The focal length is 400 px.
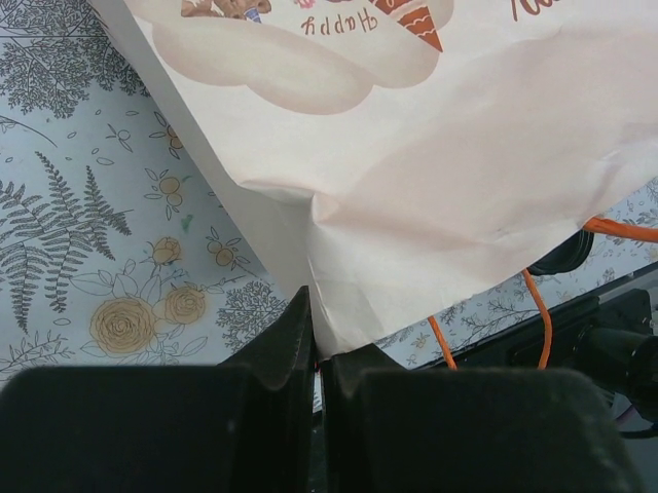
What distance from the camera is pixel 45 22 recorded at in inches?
9.36

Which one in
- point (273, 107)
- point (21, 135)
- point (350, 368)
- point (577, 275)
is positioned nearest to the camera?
point (350, 368)

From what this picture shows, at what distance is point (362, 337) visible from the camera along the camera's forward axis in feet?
0.31

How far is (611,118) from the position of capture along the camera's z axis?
12.9cm

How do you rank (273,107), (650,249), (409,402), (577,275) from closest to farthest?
1. (409,402)
2. (273,107)
3. (577,275)
4. (650,249)

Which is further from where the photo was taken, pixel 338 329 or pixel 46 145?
pixel 46 145

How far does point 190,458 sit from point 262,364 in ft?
0.17

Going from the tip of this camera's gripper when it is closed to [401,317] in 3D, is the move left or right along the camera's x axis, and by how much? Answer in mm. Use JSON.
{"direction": "right", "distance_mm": 20}

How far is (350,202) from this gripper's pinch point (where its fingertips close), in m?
0.05

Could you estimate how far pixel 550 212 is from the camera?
4.47 inches

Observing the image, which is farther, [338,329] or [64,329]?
[64,329]

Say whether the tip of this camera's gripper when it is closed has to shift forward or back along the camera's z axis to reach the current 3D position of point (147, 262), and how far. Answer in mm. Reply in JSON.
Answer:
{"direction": "forward", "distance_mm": 118}

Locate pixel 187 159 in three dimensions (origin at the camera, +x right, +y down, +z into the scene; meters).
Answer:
(-0.090, -0.061, 0.271)

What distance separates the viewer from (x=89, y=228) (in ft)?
0.83

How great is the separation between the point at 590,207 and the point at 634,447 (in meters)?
0.50

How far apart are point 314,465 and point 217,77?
109 millimetres

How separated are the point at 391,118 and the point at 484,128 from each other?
0.097 feet

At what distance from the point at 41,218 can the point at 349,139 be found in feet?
0.72

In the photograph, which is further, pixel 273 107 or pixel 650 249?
pixel 650 249

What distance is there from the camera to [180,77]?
0.358 feet

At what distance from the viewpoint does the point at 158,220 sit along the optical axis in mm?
268

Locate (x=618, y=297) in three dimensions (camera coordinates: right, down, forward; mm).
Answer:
(321, 51, 430)

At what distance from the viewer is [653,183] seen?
0.44m

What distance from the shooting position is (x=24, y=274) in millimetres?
244

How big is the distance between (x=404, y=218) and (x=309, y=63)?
0.06 m

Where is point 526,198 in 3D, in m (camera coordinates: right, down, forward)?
(0.059, -0.015, 0.115)

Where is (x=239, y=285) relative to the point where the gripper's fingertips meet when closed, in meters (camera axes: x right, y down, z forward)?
(-0.057, 0.007, 0.140)
